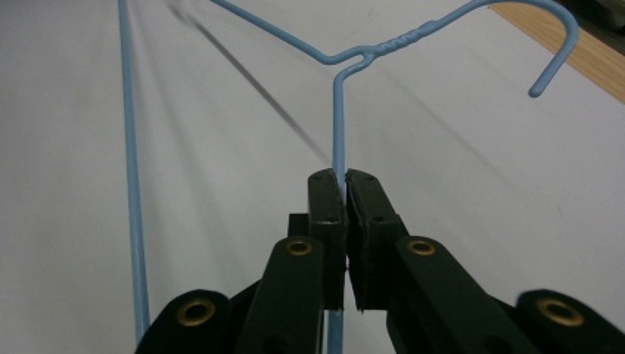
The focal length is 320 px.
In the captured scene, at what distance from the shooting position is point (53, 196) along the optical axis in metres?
0.161

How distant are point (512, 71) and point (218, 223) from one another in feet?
0.769

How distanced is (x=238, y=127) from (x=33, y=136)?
0.111 metres

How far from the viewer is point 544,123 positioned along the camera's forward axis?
218mm

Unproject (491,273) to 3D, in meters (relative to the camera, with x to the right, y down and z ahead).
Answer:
(0.094, 0.051, 0.166)

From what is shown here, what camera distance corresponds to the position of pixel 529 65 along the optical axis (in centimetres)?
24.3

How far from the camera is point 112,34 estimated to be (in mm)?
216

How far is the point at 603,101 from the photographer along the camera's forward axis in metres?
0.233

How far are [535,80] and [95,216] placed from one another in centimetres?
29.9

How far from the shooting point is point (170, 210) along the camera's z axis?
0.539 feet

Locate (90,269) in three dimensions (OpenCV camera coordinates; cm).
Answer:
(-10.3, 4.3, 14.8)

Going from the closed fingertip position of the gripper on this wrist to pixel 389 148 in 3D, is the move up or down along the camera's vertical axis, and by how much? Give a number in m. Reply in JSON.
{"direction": "up", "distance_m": 0.024}

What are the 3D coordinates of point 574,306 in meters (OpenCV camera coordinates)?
(0.046, 0.023, 0.055)

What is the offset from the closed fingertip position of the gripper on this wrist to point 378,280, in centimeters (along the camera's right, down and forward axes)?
(0.7, 1.8, -3.6)

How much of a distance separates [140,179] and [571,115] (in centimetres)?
28.2

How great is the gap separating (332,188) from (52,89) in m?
0.197

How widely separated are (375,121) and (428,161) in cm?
4.1

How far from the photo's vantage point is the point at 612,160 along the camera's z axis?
208mm

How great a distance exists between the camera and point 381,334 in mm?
148

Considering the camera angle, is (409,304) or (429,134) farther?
(429,134)

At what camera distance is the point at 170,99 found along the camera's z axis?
19.6 cm

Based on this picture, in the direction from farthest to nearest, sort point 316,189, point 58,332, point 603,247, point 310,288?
1. point 603,247
2. point 58,332
3. point 316,189
4. point 310,288

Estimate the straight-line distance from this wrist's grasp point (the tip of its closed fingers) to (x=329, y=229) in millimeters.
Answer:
37

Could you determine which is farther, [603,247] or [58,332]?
[603,247]

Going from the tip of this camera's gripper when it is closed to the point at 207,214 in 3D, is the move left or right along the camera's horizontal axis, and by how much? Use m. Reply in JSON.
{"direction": "left", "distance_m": 0.063}

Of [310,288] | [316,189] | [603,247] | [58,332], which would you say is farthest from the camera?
[603,247]

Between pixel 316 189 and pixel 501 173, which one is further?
pixel 501 173
